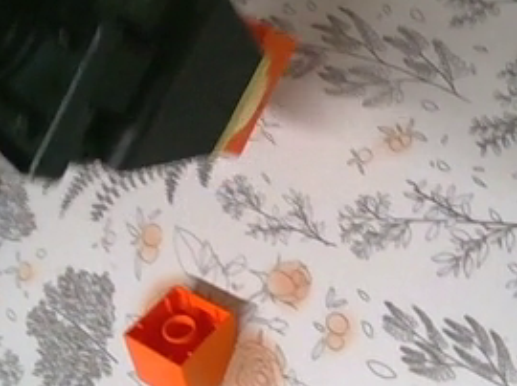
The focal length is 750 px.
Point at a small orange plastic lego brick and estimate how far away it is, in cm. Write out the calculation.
Location: (180, 348)
Endpoints: (142, 319), (225, 371)
Apparent size = sqrt((225 - 142)^2 + (371 - 319)^2) = 98 px
Physical size: about 3.9 cm
Depth = focal length * physical size / apparent size = 750 * 3.9 / 98 = 29.8 cm
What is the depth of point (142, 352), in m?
0.288
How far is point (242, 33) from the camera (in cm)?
21.1
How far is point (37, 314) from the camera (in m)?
0.364
